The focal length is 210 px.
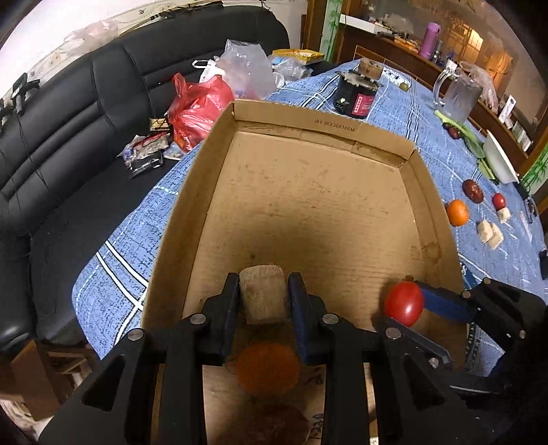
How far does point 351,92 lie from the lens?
0.23 m

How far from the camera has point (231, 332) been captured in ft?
0.26

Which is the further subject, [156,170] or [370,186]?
[156,170]

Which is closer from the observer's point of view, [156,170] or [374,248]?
[374,248]

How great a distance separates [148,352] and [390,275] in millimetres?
163

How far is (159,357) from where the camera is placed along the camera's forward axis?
6.2cm

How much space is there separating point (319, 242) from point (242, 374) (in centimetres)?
10.1

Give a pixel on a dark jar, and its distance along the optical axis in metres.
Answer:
(356, 93), 0.224 metres

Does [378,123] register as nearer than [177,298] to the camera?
No

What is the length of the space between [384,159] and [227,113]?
173 millimetres

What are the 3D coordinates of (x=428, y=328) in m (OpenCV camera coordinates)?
(0.136, 0.086, 0.118)

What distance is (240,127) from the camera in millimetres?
198

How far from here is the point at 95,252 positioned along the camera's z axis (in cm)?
49.4

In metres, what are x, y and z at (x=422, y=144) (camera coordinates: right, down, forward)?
(0.247, -0.125, 0.242)

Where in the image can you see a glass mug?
(458,93)

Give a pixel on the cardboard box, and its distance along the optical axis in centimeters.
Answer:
(308, 127), 18.9 centimeters

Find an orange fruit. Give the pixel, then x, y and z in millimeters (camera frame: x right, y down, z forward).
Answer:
(268, 368), at (2, 69, 85)

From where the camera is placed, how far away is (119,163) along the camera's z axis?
64.6cm

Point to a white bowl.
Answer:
(499, 159)

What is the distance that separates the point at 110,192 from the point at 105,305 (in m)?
0.65

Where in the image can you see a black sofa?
(69, 130)

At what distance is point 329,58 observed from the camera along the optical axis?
3.363ft

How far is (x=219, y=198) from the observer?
0.523ft
